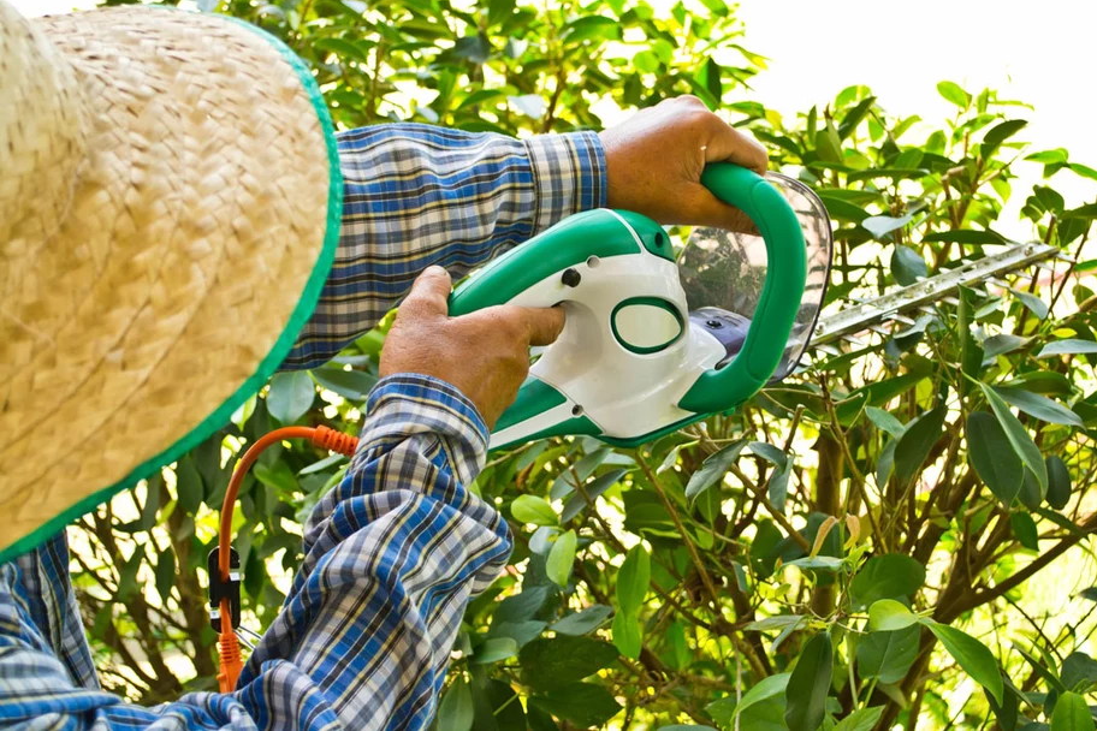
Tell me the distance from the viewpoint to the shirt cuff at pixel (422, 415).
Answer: 1.32 meters
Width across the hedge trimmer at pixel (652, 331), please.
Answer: 0.21 meters
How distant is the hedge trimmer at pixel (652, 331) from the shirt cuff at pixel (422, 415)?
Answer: 0.33 meters
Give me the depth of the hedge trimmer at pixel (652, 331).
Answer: 1.59 meters
